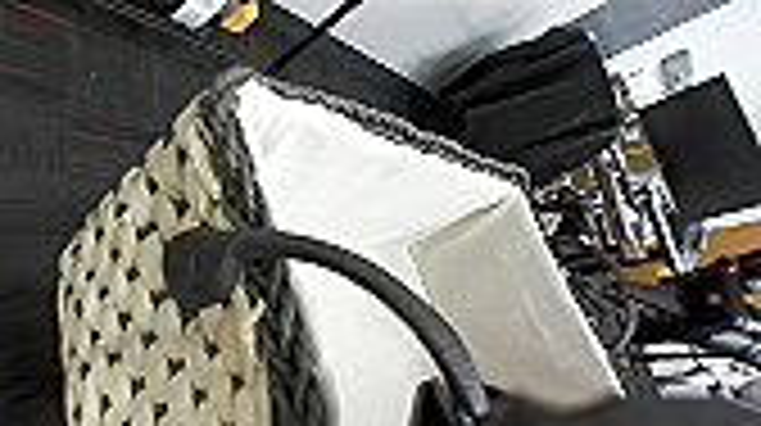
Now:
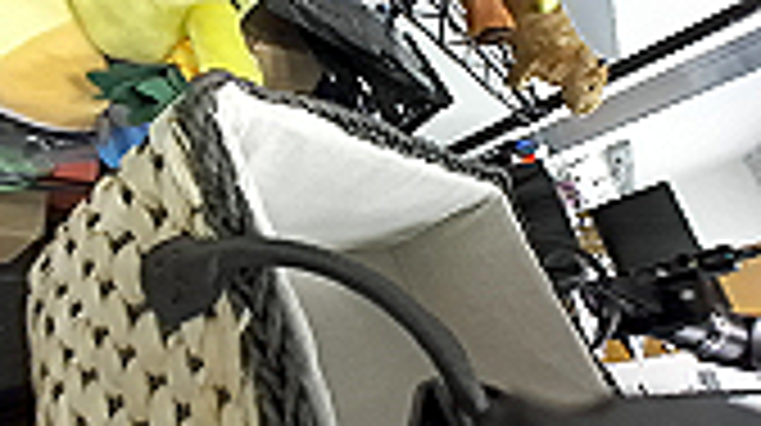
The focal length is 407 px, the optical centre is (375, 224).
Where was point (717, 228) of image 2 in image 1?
out of view
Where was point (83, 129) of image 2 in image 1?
out of view
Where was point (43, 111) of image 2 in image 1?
out of view
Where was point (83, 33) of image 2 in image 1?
out of view
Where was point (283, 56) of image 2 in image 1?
out of view
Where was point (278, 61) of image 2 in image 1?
out of view
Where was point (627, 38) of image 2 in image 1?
out of view
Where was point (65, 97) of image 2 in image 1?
out of view
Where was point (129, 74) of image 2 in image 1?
out of view
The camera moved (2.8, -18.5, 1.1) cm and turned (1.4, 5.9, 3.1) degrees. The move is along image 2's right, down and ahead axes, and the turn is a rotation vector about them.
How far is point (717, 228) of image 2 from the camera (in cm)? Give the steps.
Same point in image 1: out of view, so can't triangulate
Depth ≈ 318.8 cm
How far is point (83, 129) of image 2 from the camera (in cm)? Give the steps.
Same point in image 1: out of view, so can't triangulate
Depth ≈ 40.4 cm
